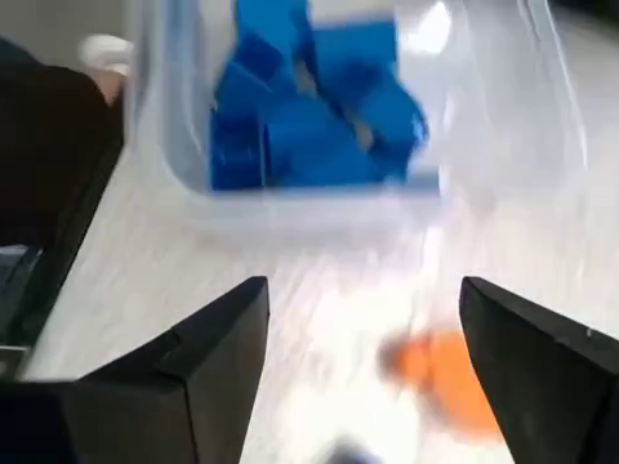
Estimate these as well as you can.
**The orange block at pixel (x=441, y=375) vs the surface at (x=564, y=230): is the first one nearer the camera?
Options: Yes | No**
Yes

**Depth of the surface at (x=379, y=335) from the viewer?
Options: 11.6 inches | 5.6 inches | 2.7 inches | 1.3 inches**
11.6 inches

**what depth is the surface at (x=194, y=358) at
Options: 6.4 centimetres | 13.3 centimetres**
6.4 centimetres

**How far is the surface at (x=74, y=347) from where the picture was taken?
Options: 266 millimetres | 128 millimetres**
266 millimetres

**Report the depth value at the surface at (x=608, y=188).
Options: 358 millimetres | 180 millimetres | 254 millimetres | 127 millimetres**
358 millimetres

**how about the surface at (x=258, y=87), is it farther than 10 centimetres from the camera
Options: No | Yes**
Yes

